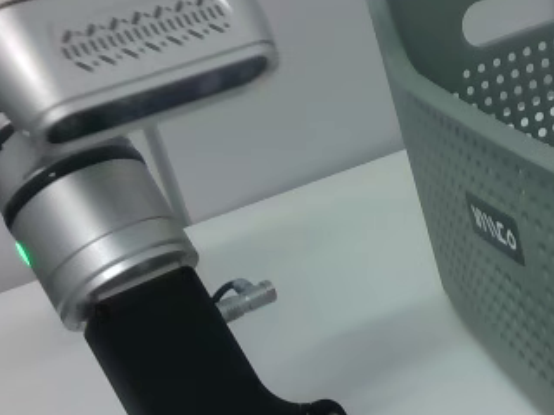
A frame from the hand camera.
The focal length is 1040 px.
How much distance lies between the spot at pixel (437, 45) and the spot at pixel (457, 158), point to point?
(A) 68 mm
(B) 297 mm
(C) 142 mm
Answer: (C) 142 mm
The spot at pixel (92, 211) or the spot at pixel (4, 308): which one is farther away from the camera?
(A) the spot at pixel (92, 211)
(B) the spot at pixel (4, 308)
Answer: (B) the spot at pixel (4, 308)
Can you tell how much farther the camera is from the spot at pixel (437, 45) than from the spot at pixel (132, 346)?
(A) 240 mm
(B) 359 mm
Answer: (A) 240 mm
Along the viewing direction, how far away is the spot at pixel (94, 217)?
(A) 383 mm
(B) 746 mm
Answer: (A) 383 mm
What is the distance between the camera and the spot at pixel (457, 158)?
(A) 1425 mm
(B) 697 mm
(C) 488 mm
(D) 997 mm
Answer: (C) 488 mm
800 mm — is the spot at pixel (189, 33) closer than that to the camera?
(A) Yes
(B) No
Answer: (A) Yes
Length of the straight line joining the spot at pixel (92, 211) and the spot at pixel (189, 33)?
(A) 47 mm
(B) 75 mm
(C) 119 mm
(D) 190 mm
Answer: (B) 75 mm
